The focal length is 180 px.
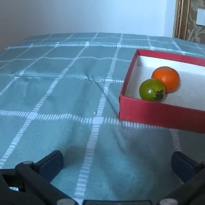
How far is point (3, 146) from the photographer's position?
0.174 m

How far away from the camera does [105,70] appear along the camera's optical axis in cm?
33.3

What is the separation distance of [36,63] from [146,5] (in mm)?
676

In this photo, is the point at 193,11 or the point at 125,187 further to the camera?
the point at 193,11

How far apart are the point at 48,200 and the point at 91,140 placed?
4.78 inches

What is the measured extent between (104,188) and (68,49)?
39.9 cm

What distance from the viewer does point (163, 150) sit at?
0.552ft

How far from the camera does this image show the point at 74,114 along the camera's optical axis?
221 mm

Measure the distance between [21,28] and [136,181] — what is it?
2.968ft

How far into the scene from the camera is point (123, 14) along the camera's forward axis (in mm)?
794

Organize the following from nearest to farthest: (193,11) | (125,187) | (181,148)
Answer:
(125,187)
(181,148)
(193,11)

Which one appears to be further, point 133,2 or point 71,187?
point 133,2

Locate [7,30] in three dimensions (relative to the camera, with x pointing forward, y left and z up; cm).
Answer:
(76.9, 50.5, 38.1)

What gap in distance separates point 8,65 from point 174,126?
386 mm

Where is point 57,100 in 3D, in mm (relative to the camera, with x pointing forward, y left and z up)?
(250, 65, 4)

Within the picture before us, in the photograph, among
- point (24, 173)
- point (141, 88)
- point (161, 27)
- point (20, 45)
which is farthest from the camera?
point (161, 27)

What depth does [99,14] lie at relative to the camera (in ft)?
2.592

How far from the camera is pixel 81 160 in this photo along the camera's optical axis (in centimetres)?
16.1

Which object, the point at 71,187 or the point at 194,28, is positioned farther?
the point at 194,28

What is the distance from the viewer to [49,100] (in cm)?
25.0

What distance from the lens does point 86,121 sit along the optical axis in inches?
8.22

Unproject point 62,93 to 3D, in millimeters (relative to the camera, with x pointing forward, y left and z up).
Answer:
(264, 62, 14)

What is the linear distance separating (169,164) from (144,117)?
6.3cm
